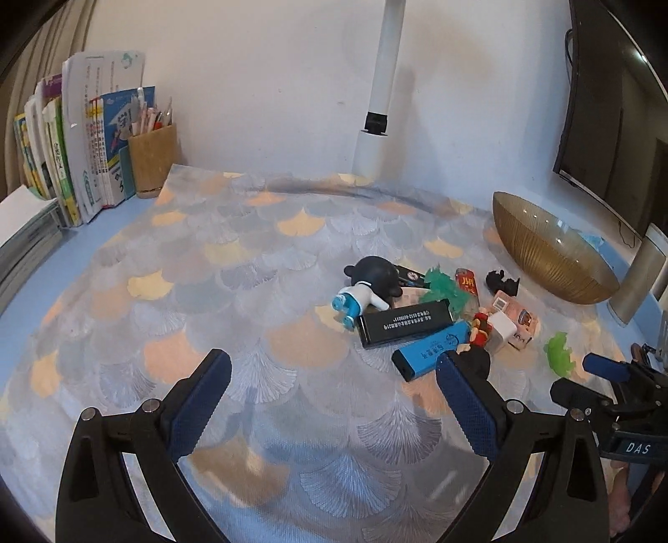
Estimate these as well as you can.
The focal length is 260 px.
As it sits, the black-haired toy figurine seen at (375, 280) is 31 mm tall.
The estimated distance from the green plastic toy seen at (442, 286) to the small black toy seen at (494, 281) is 95 mm.
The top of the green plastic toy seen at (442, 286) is 28 mm above the table.
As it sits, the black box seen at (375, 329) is 19 mm tall.
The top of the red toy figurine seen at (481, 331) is 34 mm above the table.
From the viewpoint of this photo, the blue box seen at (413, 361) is 164 mm away.
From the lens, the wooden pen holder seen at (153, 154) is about 316 mm away.
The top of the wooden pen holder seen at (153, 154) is 105 mm above the table.
